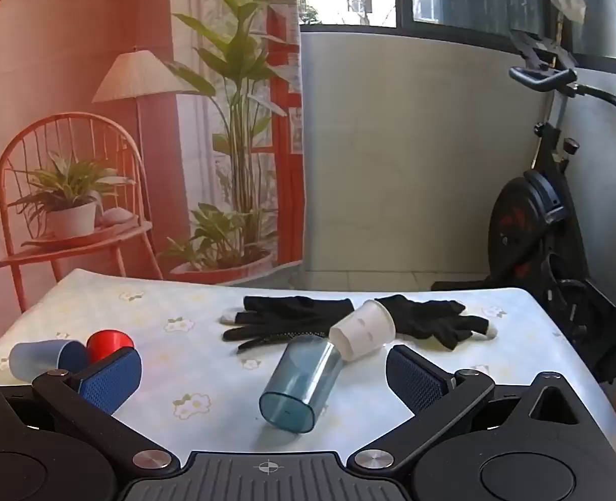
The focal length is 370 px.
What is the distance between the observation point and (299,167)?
117.9cm

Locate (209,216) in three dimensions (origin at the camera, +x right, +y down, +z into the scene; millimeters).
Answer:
(-290, -101, 1086)

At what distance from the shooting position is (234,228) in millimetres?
1141

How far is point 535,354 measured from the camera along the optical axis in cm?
47.3

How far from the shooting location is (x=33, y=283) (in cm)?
84.6

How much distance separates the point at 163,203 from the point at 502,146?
4.298 ft

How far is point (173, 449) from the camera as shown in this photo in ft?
1.121

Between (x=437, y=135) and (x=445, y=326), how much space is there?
107.3 cm

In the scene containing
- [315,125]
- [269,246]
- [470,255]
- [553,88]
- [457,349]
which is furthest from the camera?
[470,255]

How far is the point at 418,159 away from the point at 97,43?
1.182 metres

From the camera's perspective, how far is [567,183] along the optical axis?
3.345 ft

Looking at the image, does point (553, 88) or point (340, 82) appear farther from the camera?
point (340, 82)

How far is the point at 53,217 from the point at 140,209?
24.5 cm

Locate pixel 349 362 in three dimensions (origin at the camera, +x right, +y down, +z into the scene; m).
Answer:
(0.055, 0.144, 0.474)

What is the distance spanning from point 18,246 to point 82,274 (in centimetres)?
33.8

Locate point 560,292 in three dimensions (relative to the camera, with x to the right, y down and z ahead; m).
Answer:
(0.577, 0.089, 0.715)

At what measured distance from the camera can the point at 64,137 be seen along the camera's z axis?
0.769m

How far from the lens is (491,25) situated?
4.417ft

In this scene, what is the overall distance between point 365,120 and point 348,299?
964 mm

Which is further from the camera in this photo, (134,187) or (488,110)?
(488,110)

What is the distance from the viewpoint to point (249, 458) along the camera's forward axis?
5.7 centimetres

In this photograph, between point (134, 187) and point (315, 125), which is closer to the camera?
point (134, 187)

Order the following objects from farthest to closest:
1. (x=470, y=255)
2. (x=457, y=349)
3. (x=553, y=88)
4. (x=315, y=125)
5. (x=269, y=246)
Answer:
(x=470, y=255) → (x=315, y=125) → (x=269, y=246) → (x=553, y=88) → (x=457, y=349)
